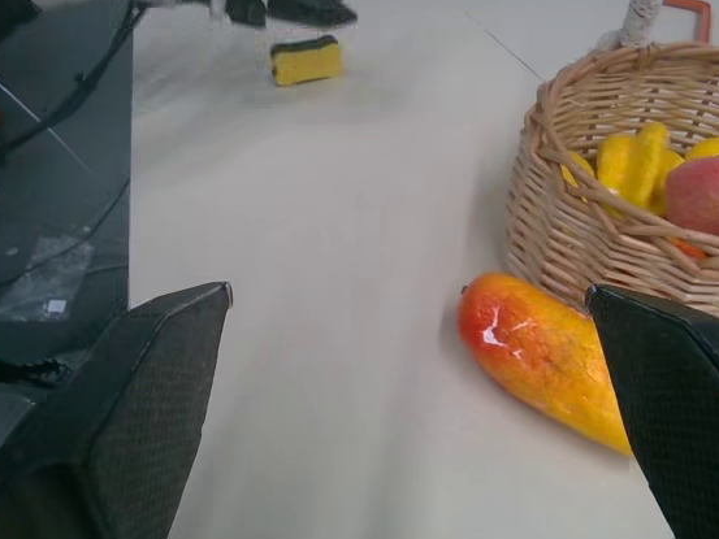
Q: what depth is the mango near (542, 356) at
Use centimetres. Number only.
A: 23.8
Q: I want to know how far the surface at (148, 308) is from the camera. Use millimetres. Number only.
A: 77
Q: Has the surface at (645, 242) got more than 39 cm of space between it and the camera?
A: no
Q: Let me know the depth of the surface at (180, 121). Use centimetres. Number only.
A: 46.6
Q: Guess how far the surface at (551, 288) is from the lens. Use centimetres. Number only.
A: 28.1
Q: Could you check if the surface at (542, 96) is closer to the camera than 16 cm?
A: no
